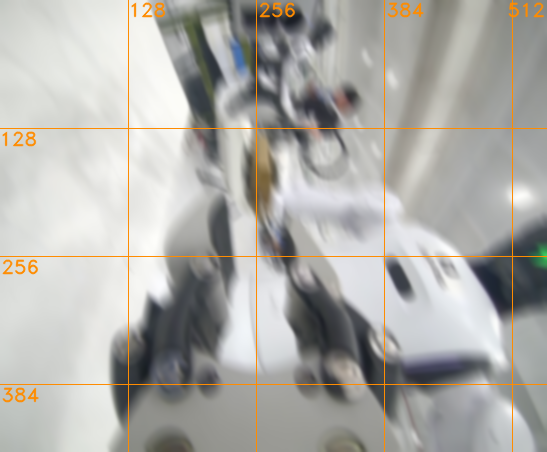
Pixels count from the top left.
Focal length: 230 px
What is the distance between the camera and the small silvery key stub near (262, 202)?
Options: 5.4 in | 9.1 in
5.4 in
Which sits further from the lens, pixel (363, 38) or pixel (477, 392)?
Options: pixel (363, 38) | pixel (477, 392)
pixel (363, 38)
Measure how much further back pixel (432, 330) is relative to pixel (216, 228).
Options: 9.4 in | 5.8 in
9.4 in
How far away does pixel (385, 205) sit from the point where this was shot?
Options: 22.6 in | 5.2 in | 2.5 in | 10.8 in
22.6 in
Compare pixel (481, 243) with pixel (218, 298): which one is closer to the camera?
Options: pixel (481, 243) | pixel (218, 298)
pixel (218, 298)
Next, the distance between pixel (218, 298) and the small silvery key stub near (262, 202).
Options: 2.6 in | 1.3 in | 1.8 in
2.6 in
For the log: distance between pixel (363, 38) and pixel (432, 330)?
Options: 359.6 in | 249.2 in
249.2 in
